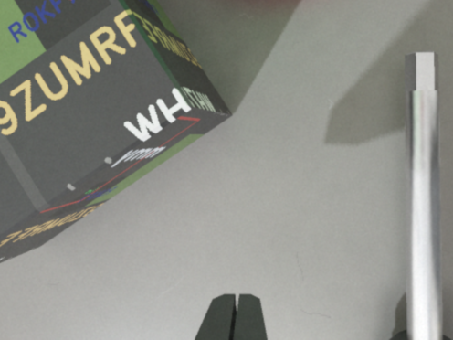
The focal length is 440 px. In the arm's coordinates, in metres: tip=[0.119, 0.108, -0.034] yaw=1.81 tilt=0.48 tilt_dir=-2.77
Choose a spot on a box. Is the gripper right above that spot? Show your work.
Box: at (74, 74)
Where the gripper would land: (260, 252)
Gap right in the image ≈ -0.032 m
Gap up in the image ≈ 0.047 m
Image right, in the arm's axes = (cos(yaw), sin(yaw)) = (cos(1.81), sin(1.81)) = (-0.237, 0.972)
Image up, in the arm's axes = (-sin(yaw), cos(yaw)) = (-0.972, -0.237)
Move = gap right × image right + gap up × image up = -0.032 × (-0.237, 0.972) + 0.047 × (-0.972, -0.237) = (-0.038, -0.042) m
Target = tip + move = (0.119, 0.108) + (-0.038, -0.042) = (0.081, 0.066) m
Length of the move = √((-0.038)² + (-0.042)²) = 0.057 m
Lined up (within 0.02 m)? 0.057 ≥ 0.02, so no
